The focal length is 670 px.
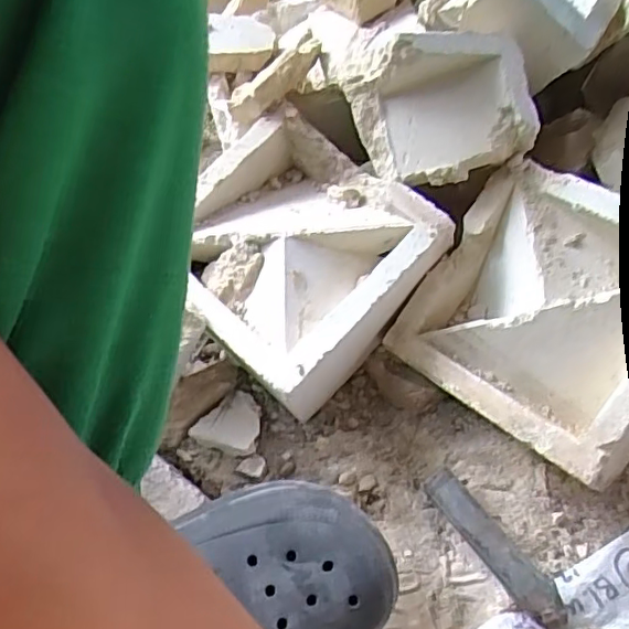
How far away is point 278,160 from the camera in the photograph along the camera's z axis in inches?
24.63

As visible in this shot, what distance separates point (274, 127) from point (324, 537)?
36.2 centimetres

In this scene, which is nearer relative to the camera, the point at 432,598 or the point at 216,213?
the point at 432,598

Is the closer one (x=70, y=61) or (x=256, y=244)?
(x=70, y=61)

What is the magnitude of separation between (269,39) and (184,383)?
0.393 meters

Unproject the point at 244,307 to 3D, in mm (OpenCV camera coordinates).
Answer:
(-59, -6, 569)

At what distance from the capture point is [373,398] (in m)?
0.609

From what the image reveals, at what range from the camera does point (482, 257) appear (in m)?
0.577

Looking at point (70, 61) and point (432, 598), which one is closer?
point (70, 61)

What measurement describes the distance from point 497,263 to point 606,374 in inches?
4.94

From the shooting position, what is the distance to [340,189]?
60.4 centimetres

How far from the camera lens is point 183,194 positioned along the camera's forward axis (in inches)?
8.09

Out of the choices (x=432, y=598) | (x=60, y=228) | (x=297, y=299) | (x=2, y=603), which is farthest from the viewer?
(x=297, y=299)

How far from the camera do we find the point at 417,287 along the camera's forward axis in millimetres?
578

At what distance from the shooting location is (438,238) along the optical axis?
0.551 meters

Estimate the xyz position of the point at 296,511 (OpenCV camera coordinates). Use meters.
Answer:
(-0.012, 0.130, 0.445)

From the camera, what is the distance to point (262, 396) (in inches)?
23.86

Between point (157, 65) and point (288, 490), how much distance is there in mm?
351

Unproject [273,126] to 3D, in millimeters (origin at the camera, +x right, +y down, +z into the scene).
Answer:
(-37, -170, 609)

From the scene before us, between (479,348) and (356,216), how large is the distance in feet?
0.501

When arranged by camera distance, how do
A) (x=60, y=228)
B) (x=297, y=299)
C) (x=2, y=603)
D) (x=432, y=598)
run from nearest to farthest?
(x=2, y=603) < (x=60, y=228) < (x=432, y=598) < (x=297, y=299)

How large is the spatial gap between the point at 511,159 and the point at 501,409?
20.6 cm

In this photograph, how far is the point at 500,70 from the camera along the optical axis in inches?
21.29
